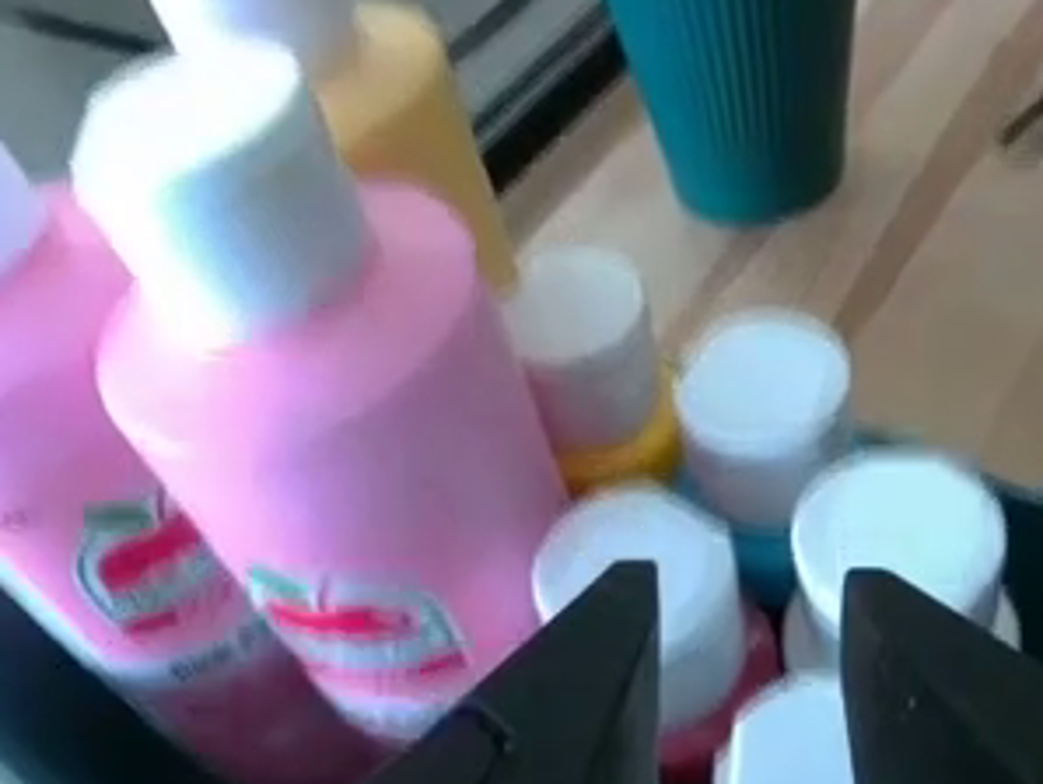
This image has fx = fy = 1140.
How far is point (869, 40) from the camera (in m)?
0.41
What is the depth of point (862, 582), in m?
0.10
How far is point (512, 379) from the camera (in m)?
0.15
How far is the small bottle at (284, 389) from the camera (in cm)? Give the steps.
Physical size ≈ 4.5 cm
Endpoints: (165, 482), (467, 248)
Size in pixels = √((467 − 165)² + (482 − 248)²) = 382 px
Depth = focal length × physical size ÷ size in pixels = 1140 × 4.5 ÷ 382 = 13.4 cm
